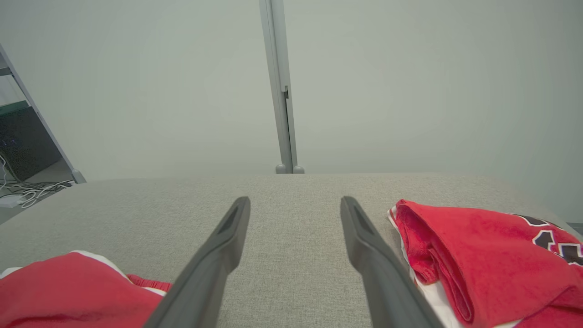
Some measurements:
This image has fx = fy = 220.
> Find the depth of the spot at pixel (x=338, y=68). (Unit: cm) Leave out the unit.
61.8
> Which of the two, the spot at pixel (x=427, y=124) or the spot at pixel (x=306, y=223), is further from the camera?
spot at pixel (x=427, y=124)
> Depth reading at the spot at pixel (x=449, y=115)? (Unit: cm) Leave out the unit.
62.9
> Give me the range from the camera to the spot at pixel (x=339, y=30). (Unit: cm) Leave out the unit.
57.1
> Depth check: which is nearer the camera, the spot at pixel (x=125, y=16) or the spot at pixel (x=464, y=274)?
spot at pixel (x=464, y=274)
